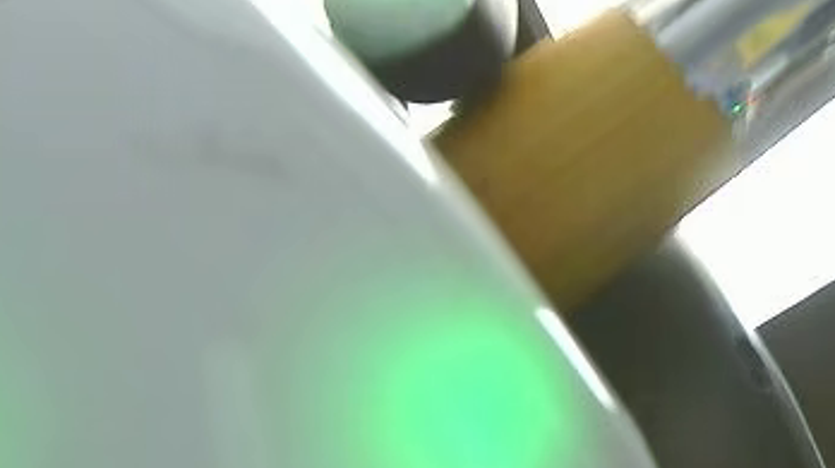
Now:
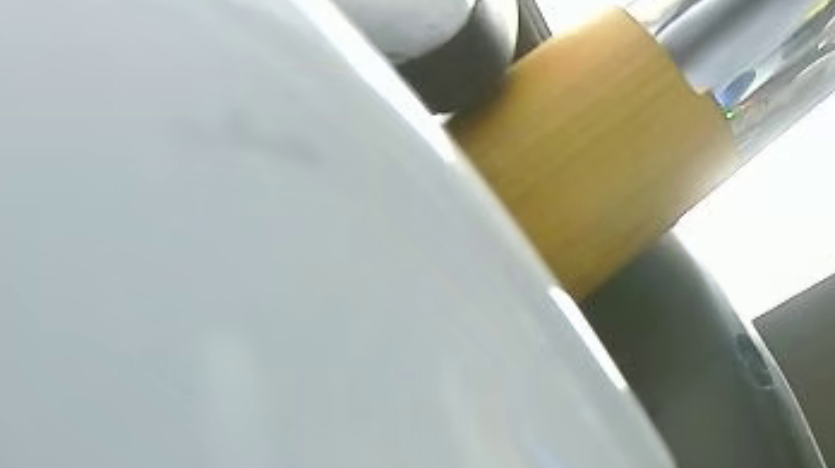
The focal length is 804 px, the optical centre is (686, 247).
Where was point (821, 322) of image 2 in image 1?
out of view
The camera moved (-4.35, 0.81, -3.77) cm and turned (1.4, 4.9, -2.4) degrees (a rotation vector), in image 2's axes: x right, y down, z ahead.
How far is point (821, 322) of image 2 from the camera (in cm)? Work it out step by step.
Match in image 1: out of view, so can't triangulate
Depth ≈ 224.1 cm
